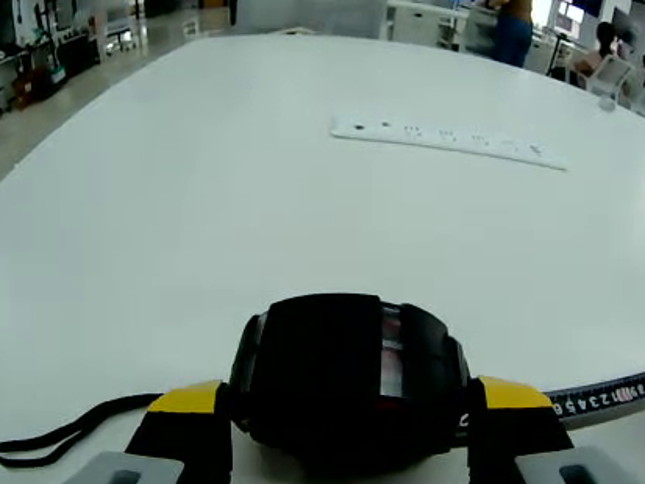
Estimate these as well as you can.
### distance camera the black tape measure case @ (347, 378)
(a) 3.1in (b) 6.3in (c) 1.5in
(a)

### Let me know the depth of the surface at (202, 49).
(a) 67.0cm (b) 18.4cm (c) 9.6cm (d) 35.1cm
(a)

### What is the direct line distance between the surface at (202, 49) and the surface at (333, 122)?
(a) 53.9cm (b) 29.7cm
(a)

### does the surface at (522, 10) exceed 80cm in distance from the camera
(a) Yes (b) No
(a)

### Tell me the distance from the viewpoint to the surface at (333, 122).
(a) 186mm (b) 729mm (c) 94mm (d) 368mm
(d)

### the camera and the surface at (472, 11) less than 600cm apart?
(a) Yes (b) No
(a)

